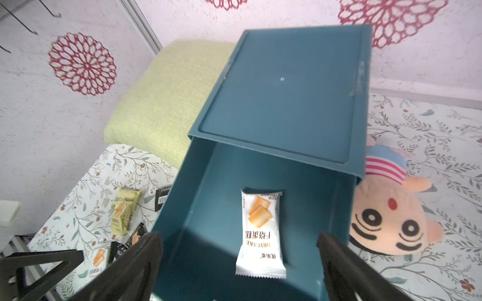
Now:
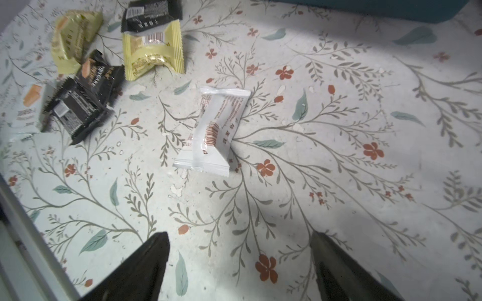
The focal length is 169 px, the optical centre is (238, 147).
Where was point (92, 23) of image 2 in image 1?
[135, 200]
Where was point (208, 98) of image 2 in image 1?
hidden
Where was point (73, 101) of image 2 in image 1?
hidden
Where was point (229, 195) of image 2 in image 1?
out of view
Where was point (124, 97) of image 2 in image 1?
hidden
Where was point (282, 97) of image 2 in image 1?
hidden
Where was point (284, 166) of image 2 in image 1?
out of view
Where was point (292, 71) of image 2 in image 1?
hidden
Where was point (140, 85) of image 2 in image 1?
hidden
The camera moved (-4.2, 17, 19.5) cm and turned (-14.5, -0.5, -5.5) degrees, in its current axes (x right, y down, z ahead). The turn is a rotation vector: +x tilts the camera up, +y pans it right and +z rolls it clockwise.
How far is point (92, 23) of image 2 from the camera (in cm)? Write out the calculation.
Same point in image 1: (135, 200)
Lens distortion: small, but non-square pixels can throw off triangulation
Estimated depth ~ 26.2 cm
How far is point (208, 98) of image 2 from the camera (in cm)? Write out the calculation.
Same point in image 1: hidden, so can't triangulate
Estimated depth ~ 17.9 cm
